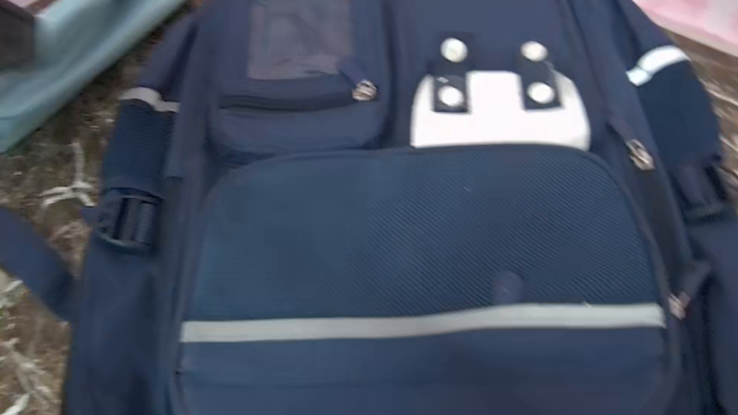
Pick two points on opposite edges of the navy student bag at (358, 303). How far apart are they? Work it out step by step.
Real size ≈ 36.2 cm
Edge pixels: (66, 375), (736, 211)
Size in pixels = √((736 − 66)² + (375 − 211)²) = 690 px
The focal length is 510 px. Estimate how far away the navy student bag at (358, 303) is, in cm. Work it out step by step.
Distance from the camera = focal length × real size / size in pixels = 510 × 36.2 / 690 = 26.8 cm
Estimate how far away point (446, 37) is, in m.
0.36
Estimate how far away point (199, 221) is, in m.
0.28
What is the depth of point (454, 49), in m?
0.33
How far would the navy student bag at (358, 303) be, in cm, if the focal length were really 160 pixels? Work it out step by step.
Distance from the camera = focal length × real size / size in pixels = 160 × 36.2 / 690 = 8.4 cm
